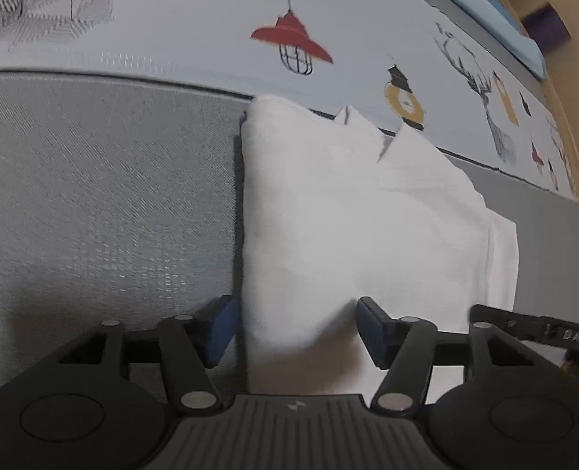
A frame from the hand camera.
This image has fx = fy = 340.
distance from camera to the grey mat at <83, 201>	14.8 cm
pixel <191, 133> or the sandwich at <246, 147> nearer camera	not in this picture
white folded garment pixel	<353, 214>
